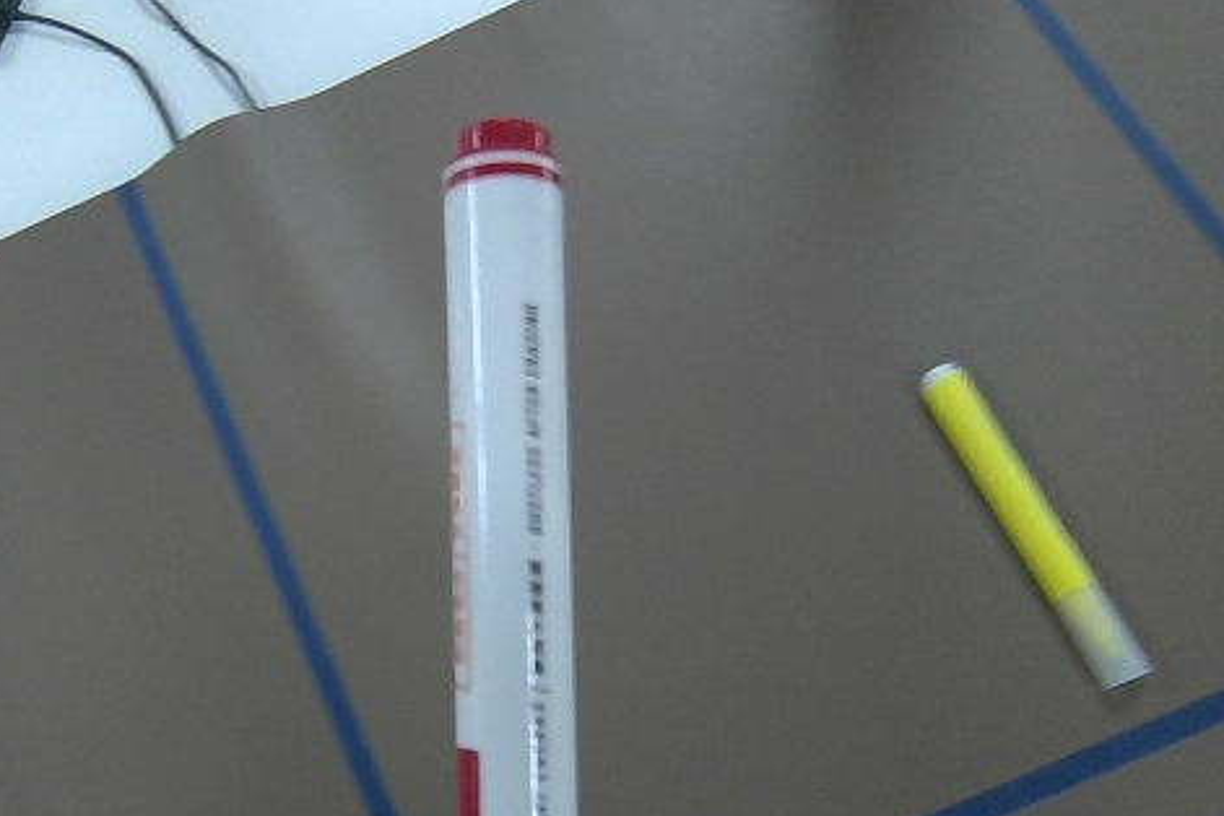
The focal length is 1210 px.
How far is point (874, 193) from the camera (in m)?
0.50
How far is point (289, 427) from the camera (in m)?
0.51
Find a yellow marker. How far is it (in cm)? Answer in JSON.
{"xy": [1056, 565], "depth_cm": 42.7}
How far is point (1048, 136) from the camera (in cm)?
49.2
